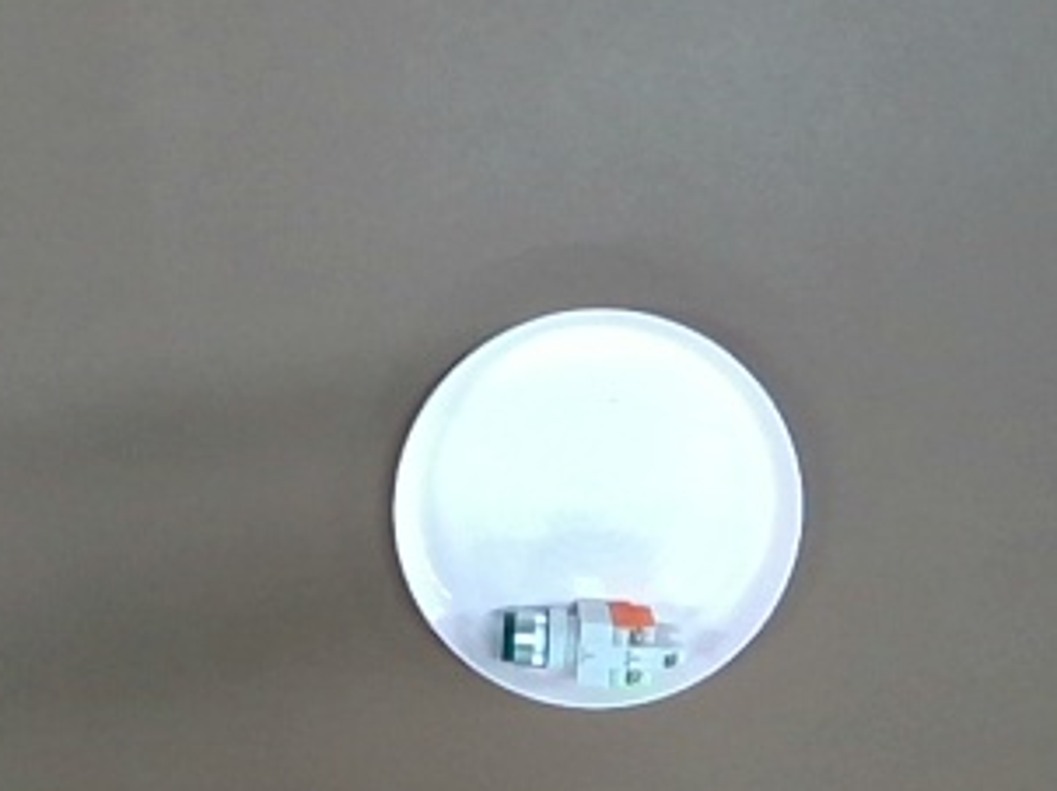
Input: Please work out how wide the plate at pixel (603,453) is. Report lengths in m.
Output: 0.186 metres
